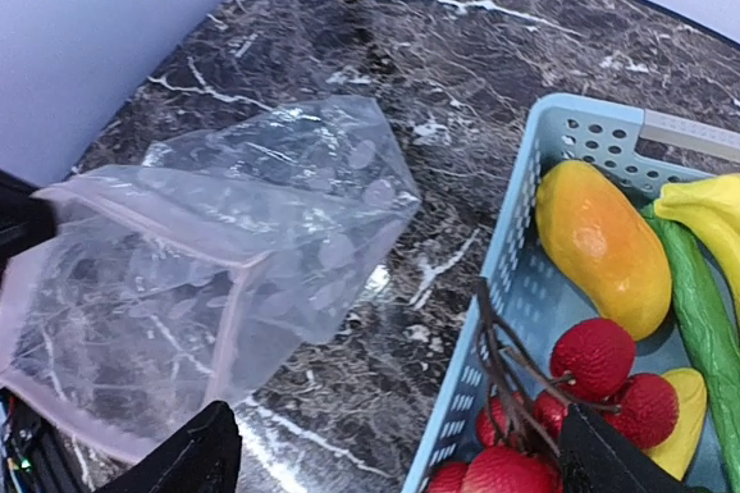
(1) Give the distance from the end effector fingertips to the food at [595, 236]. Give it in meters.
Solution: roughly 0.180 m
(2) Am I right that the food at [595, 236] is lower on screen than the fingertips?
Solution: nope
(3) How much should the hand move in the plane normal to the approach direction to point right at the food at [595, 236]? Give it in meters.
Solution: right by 0.111 m, down by 0.026 m
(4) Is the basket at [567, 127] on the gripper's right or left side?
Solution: right
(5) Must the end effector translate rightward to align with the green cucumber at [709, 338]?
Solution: yep
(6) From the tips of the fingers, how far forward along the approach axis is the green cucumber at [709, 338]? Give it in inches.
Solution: roughly 3.3 in
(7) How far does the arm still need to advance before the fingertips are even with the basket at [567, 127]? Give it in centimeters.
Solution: roughly 18.0 cm
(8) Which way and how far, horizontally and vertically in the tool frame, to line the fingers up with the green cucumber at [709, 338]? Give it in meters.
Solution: right by 0.175 m, down by 0.064 m
